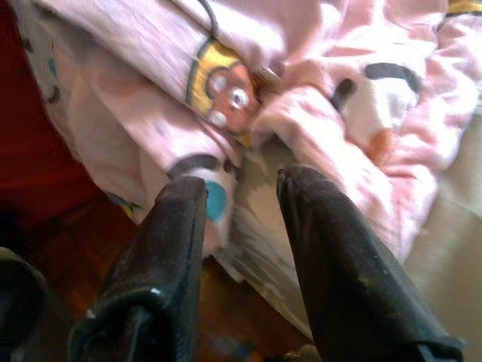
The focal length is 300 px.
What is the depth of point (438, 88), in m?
0.20
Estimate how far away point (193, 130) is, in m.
0.19
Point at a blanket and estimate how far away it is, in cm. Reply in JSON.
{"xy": [175, 86], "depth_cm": 17.5}
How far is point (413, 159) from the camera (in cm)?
18.7
